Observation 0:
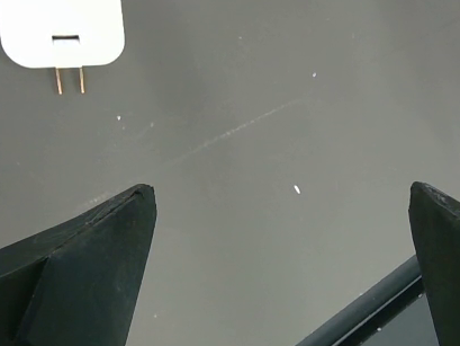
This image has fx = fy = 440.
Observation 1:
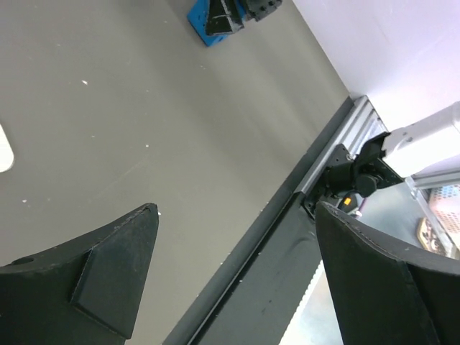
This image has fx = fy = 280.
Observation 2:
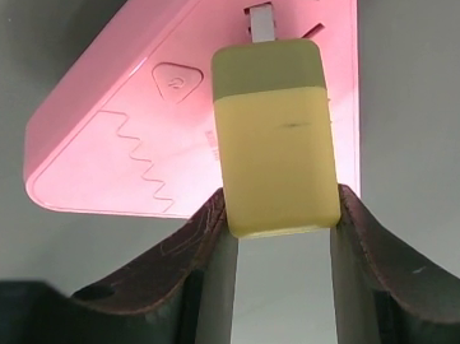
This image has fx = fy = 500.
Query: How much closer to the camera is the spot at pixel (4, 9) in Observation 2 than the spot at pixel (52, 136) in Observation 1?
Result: 147 millimeters.
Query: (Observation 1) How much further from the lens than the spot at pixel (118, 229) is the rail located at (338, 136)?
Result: 530 millimeters.
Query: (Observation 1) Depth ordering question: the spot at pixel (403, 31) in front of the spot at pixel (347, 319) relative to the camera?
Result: No.
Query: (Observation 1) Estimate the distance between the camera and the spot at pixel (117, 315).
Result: 101 millimeters.
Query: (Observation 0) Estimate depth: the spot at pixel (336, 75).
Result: 340 millimeters.
